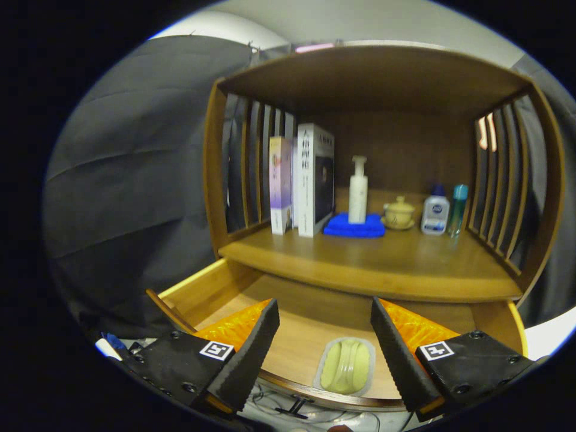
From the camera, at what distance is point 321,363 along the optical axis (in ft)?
0.615

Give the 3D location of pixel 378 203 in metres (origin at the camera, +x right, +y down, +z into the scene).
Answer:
(0.250, -0.044, 0.507)

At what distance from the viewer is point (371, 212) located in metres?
0.523

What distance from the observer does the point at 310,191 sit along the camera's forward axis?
0.393 meters

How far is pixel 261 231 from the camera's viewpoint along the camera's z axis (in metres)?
0.460

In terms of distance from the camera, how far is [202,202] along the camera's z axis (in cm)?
88.4

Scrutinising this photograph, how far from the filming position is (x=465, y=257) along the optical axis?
0.779ft

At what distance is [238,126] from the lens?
2.980ft

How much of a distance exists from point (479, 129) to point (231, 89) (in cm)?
59.7

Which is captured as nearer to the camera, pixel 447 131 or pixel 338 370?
pixel 338 370

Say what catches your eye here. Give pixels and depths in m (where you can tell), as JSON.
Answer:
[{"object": "blue cloth", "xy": [355, 228], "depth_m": 0.398}, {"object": "clear tray", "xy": [347, 365]}, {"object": "lidded cup", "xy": [399, 213], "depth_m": 0.396}, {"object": "countertop", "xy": [373, 264], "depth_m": 0.273}, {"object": "pump bottle", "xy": [358, 191], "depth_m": 0.431}]

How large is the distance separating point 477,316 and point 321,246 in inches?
13.64

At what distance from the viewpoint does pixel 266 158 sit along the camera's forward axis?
0.479 m

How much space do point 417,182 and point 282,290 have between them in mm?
462

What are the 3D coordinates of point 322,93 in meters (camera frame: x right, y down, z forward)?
(0.060, -0.327, 0.369)

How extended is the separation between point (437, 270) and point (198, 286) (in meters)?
0.389

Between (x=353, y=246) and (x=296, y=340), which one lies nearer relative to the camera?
(x=296, y=340)

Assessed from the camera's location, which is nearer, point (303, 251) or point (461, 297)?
point (461, 297)
